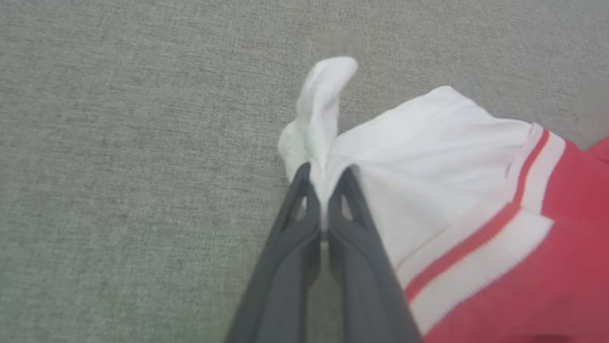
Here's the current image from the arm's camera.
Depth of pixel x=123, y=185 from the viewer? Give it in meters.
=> ~0.142 m
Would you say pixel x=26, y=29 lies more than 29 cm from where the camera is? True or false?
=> False
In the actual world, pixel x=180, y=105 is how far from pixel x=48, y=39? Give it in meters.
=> ~0.067 m
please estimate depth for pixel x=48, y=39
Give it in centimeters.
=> ~16.4 cm
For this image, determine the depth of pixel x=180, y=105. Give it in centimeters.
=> ~15.8 cm
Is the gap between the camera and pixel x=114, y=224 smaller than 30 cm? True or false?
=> True
